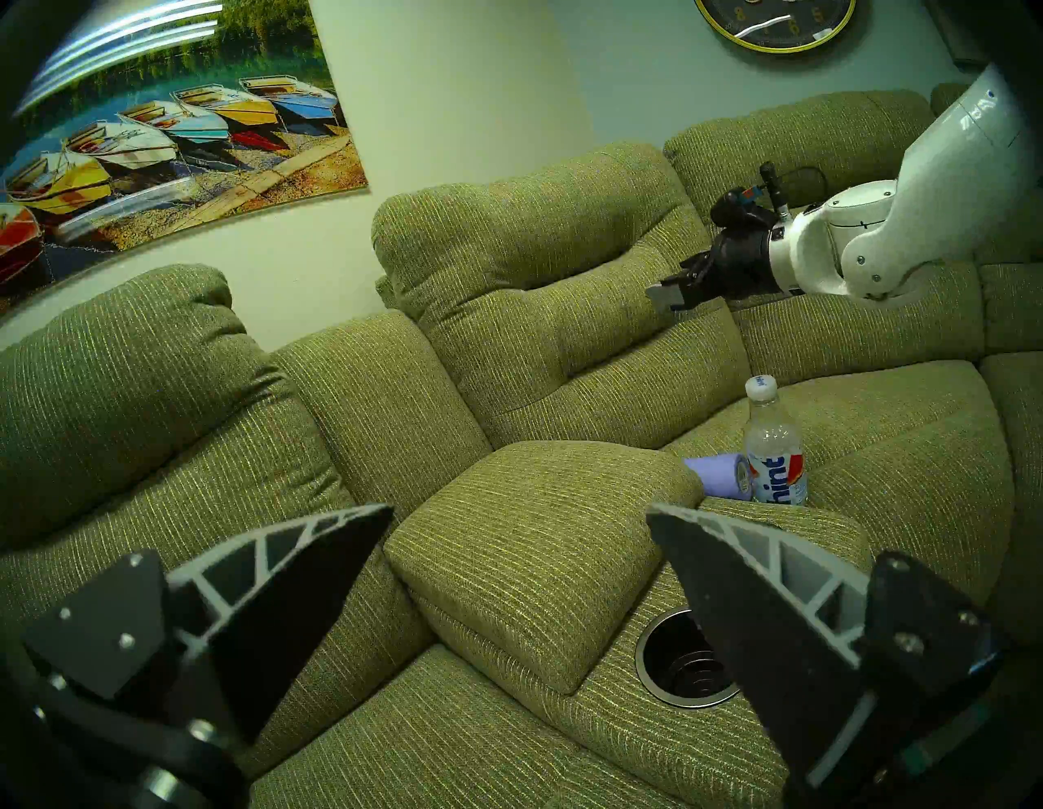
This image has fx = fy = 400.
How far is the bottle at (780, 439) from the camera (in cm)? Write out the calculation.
Real size ≈ 6.8 cm
Edge pixels: (744, 444), (801, 437)
Apparent size = √((801 - 744)² + (444 - 437)²) = 57 px
Distance = focal length · real size / apparent size = 400 · 6.8 / 57 = 47.7 cm
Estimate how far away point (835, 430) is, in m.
0.612
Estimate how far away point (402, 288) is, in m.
0.790
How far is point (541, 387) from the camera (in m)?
0.764
